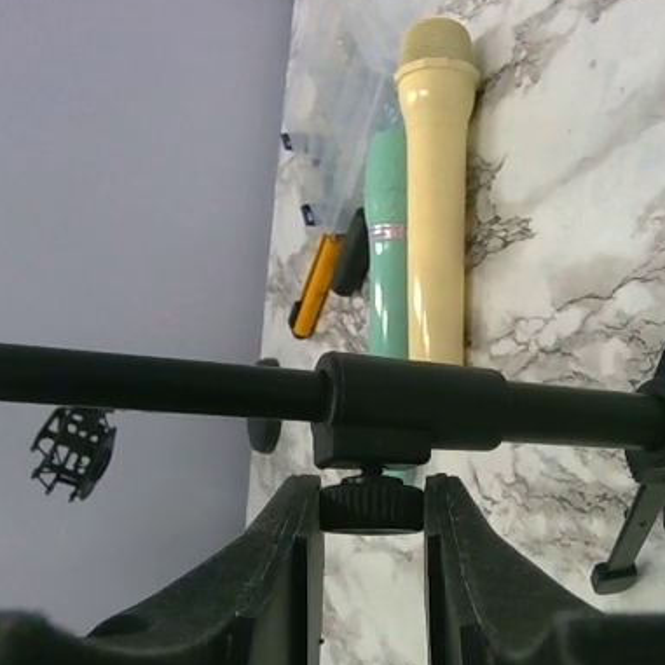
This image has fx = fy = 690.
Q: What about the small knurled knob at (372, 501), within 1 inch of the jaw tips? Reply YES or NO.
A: YES
